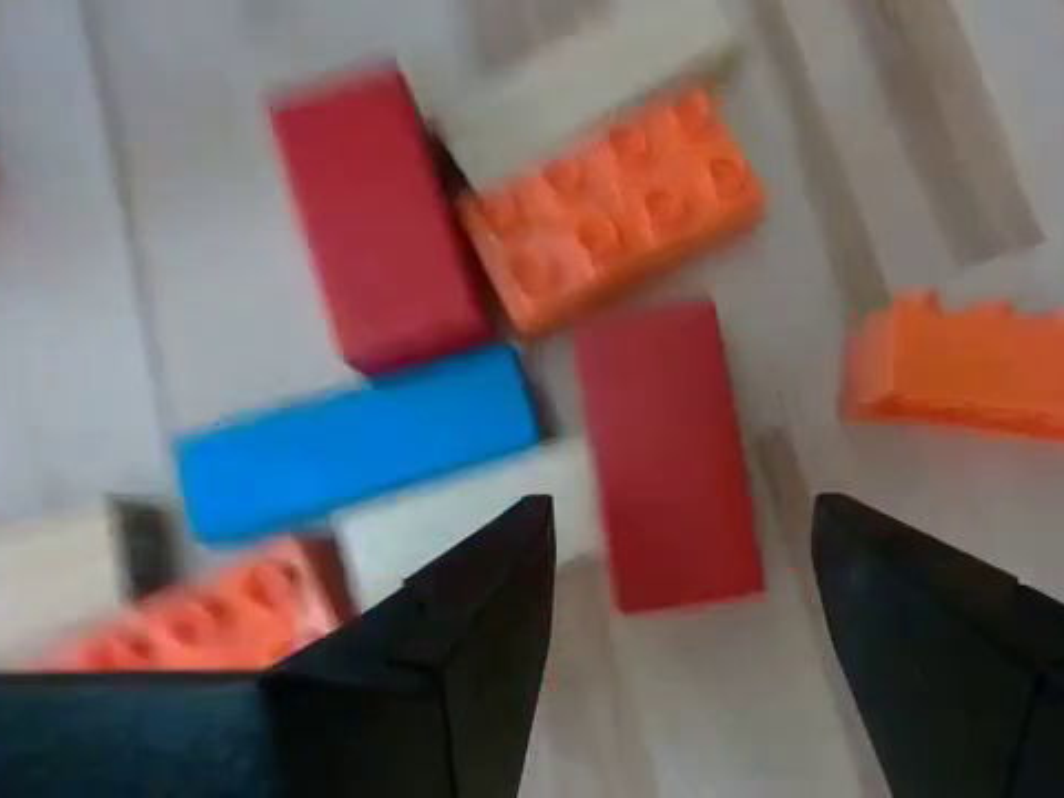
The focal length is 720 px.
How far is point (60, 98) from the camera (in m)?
0.181
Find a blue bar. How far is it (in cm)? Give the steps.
Position in the image: (307, 457)
Opposite edges: (185, 500), (525, 386)
Apparent size = sqrt((525 - 185)^2 + (500 - 386)^2) = 359 px
Physical size ≈ 7.6 cm
Depth = focal length * physical size / apparent size = 720 * 7.6 / 359 = 15.2 cm
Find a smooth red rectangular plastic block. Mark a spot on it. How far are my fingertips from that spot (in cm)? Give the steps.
Where the fingertips would meet: pixel (683, 531), depth ≈ 11.0 cm
Smooth red rectangular plastic block: pixel (670, 468), depth ≈ 14.2 cm
Ahead = object depth - fingertip depth = 14.2 - 11.0 = 3.2 cm
Right of the fingertips ≈ 0.1 cm
Down from the fingertips ≈ -0.7 cm
Total distance = sqrt(ahead^2 + right^2 + down^2) = sqrt(3.2^2 + 0.1^2 + (-0.7)^2) = 3.3 cm
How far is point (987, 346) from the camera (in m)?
0.146
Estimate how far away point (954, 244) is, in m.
0.183
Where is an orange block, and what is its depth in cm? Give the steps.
Position in the image: (597, 220)
Opposite edges: (488, 272), (739, 146)
Apparent size = sqrt((739 - 488)^2 + (272 - 146)^2) = 281 px
Physical size ≈ 6.4 cm
Depth = focal length * physical size / apparent size = 720 * 6.4 / 281 = 16.4 cm
